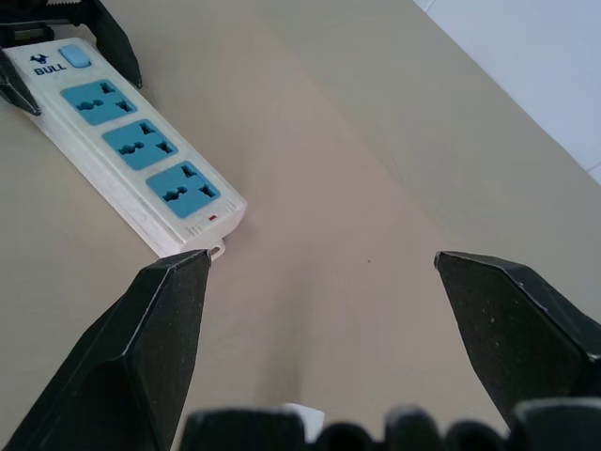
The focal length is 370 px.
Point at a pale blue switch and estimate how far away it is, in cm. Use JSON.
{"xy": [71, 52], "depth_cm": 24.1}
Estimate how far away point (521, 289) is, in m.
0.069
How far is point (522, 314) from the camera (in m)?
0.068
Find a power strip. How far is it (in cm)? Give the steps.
Location: (176, 201)
Edge pixels: (27, 46), (224, 251)
Apparent size = √((224 - 27)² + (251 - 46)²) = 284 px
True size ≈ 17.9 cm
Depth = focal length · true size / apparent size = 370 · 17.9 / 284 = 23.3 cm
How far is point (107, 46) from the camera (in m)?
0.259
